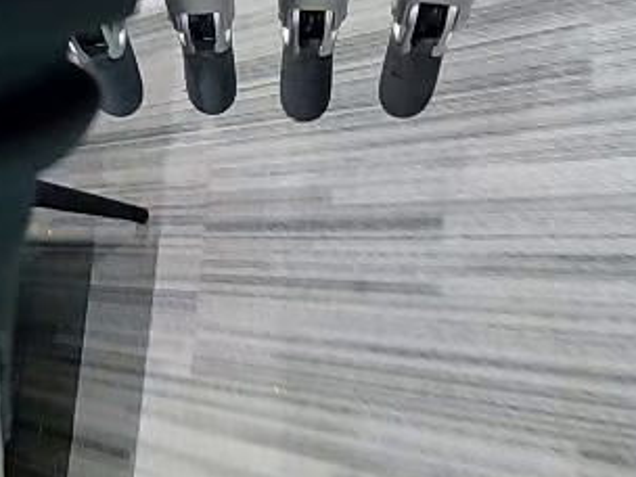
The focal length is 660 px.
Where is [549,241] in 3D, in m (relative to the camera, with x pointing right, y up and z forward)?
(0.210, -0.003, 0.633)

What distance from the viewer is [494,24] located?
69.3 centimetres

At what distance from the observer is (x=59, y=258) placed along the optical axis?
104.7 centimetres

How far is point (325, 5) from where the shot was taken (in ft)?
0.522

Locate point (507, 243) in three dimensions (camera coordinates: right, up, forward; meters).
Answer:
(0.179, -0.005, 0.652)

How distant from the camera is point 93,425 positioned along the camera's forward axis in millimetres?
936

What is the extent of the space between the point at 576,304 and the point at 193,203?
0.497 metres

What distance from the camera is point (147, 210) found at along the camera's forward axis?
0.941 m

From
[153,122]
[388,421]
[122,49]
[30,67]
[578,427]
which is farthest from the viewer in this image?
[153,122]

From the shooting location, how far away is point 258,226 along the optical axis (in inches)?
32.29

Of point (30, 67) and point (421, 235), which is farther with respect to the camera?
point (421, 235)

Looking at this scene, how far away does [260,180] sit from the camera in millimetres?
829

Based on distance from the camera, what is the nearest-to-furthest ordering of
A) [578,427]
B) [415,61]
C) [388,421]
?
1. [415,61]
2. [578,427]
3. [388,421]

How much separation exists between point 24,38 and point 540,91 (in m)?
0.653

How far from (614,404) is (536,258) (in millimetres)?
141

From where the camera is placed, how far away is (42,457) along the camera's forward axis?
0.993 metres

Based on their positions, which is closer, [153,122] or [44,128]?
[44,128]

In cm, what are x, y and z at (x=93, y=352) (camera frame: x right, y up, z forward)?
(-33.9, -17.2, 96.4)

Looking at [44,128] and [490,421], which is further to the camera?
[490,421]

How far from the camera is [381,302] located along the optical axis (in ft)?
2.338

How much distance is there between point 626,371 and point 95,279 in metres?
0.723

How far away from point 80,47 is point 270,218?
688 millimetres

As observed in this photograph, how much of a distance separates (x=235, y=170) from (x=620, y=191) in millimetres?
446
